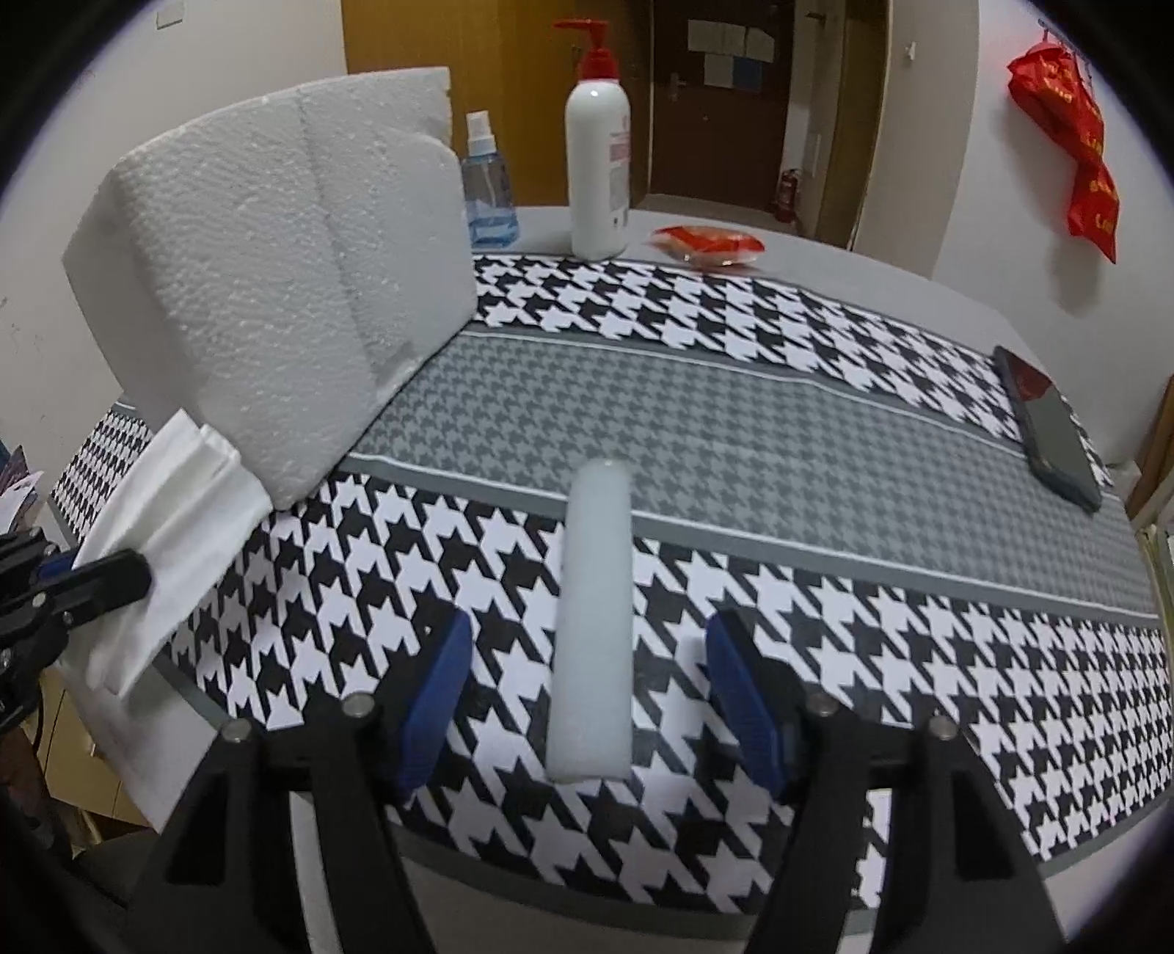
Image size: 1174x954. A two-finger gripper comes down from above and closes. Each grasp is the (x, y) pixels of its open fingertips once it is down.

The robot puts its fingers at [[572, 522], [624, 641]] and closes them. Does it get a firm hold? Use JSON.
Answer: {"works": false, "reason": "too_narrow"}

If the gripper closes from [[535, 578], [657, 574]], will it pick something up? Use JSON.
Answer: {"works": true}

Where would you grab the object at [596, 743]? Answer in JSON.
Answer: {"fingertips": [[490, 595], [702, 592]]}

